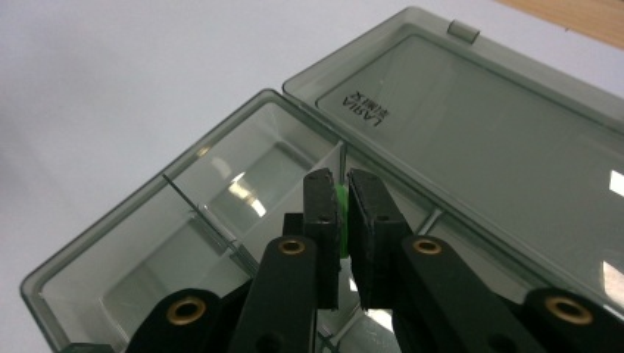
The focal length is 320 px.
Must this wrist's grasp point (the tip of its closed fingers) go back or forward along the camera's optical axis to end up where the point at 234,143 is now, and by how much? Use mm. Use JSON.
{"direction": "forward", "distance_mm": 45}

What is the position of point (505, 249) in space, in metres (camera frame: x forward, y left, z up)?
(0.116, -0.071, -0.027)

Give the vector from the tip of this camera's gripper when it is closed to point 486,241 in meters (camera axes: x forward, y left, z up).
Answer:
(0.004, -0.055, -0.018)

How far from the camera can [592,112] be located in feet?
0.60

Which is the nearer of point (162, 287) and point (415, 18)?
point (162, 287)

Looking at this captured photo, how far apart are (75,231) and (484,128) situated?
23.4 cm

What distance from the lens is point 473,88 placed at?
19.8cm

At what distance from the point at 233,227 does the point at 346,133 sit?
0.08 metres

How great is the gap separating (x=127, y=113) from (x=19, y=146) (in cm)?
6.8

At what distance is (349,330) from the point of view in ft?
0.45

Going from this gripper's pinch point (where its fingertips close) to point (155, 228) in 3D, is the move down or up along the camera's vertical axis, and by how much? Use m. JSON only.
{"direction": "down", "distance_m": 0.019}

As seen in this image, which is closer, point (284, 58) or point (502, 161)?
point (502, 161)

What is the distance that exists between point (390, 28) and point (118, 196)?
20.1 cm

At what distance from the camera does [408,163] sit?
0.17 m

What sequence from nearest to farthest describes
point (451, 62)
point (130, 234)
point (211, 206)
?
point (130, 234)
point (211, 206)
point (451, 62)

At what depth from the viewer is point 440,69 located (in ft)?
0.68

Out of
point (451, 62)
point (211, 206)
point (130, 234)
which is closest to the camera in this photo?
point (130, 234)

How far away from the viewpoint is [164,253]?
6.34 inches

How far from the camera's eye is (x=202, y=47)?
0.777ft

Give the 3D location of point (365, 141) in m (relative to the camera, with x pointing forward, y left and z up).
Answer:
(0.141, -0.024, 0.015)

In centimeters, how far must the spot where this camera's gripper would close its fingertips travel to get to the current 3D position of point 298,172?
6.9

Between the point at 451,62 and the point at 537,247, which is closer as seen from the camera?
the point at 537,247

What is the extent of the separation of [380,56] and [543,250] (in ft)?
0.47

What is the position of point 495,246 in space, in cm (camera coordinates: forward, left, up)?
(11.5, -6.7, -2.5)

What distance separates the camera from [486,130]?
183 mm

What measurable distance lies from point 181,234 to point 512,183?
0.571 feet

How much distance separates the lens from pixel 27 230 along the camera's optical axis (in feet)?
0.57
